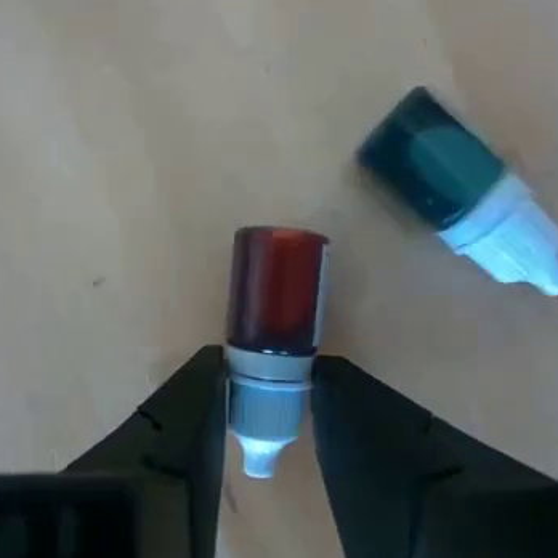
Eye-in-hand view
In reality, the white cap at (507,236) is 0.013 meters wide.
